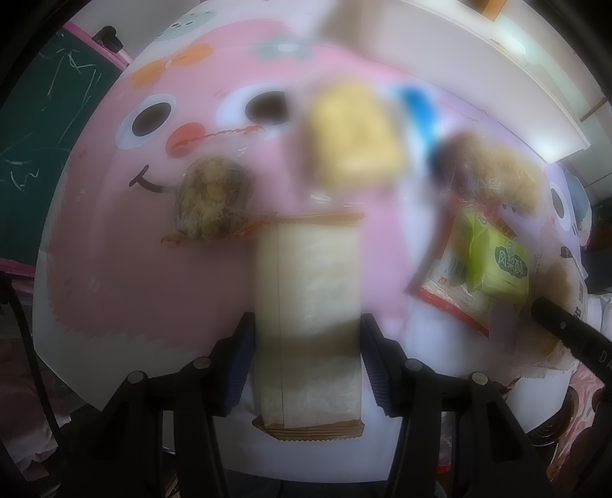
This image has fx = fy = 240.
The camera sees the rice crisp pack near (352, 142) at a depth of 0.111 m.
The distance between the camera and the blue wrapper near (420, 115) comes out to 0.125 m.
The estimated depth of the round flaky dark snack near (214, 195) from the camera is 0.105 m.
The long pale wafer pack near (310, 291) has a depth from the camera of 0.109 m.
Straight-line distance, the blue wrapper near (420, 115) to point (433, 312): 0.132 m.
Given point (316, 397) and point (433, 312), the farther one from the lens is point (433, 312).
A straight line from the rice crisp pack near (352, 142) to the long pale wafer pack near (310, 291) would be 0.080 m long.
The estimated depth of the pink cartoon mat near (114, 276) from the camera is 0.126 m.
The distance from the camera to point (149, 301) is 0.124 m.
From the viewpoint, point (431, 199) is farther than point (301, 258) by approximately 0.029 m.
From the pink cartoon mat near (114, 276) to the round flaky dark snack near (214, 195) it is 0.101 m.
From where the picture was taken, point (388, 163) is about 0.114 m away.
